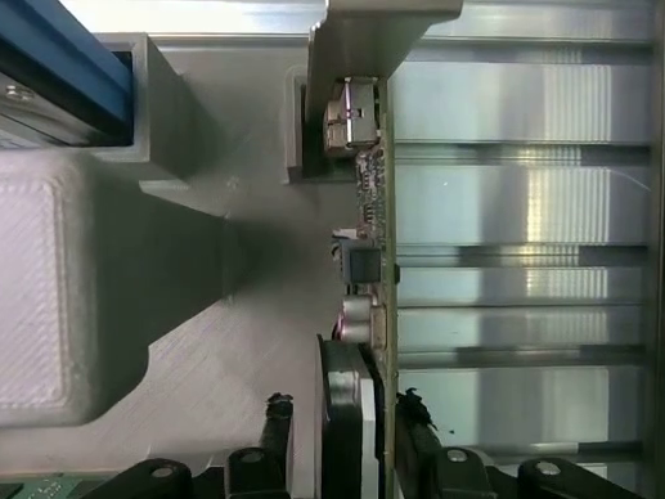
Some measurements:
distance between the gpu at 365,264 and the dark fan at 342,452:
43 millimetres
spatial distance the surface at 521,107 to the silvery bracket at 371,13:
145 millimetres
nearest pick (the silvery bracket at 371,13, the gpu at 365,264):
the silvery bracket
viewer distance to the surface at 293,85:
149 millimetres
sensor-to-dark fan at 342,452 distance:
114 millimetres
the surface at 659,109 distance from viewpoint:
187 millimetres
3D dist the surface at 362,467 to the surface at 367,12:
93 millimetres
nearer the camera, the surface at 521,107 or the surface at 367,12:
the surface at 367,12
